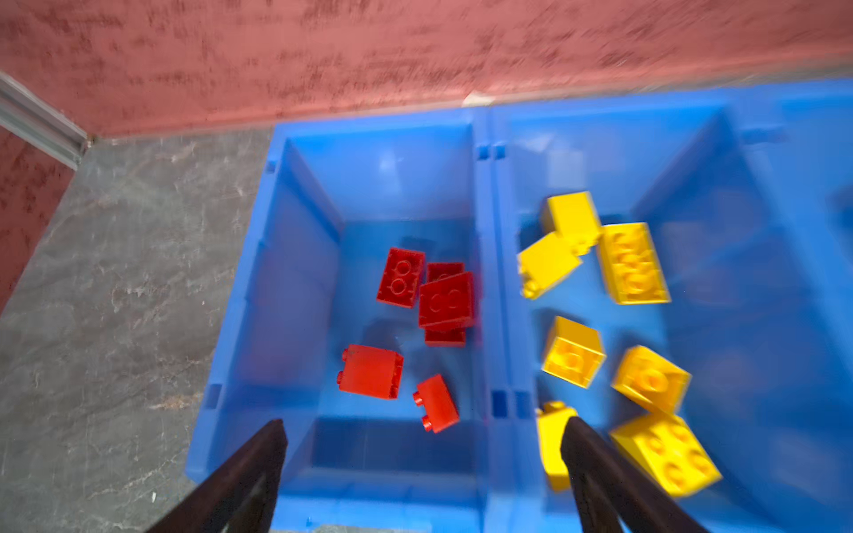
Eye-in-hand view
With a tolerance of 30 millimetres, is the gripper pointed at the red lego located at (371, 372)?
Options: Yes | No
No
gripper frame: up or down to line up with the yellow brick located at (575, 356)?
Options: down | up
down
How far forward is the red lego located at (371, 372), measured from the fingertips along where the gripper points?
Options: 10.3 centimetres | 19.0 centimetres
10.3 centimetres
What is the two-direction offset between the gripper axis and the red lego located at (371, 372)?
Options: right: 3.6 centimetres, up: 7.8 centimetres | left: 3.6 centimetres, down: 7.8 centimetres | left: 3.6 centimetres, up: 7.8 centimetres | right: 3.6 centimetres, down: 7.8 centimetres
left: 3.6 centimetres, down: 7.8 centimetres
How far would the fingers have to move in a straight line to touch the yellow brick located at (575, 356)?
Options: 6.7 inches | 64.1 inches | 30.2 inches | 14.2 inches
6.7 inches
